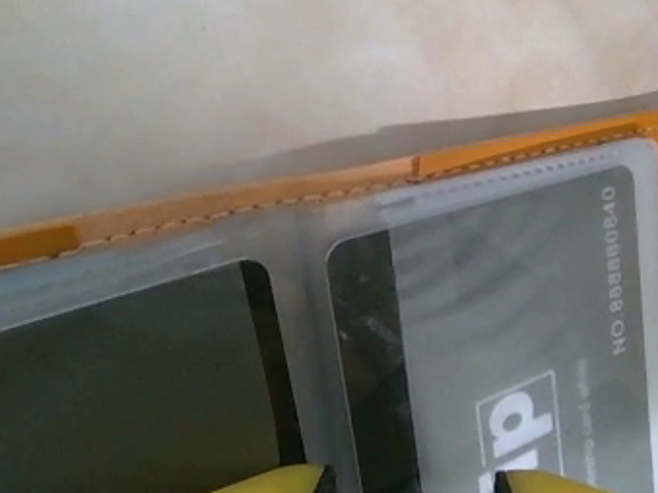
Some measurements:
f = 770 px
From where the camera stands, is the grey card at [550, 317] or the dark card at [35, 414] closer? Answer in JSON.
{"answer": "dark card"}

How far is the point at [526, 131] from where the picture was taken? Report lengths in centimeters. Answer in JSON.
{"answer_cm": 11.5}

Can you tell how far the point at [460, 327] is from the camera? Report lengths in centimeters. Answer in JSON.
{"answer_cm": 10.1}

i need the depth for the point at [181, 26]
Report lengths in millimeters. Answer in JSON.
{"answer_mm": 91}

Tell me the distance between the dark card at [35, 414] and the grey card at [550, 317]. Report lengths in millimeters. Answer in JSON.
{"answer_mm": 67}

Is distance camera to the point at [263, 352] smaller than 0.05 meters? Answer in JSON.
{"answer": false}

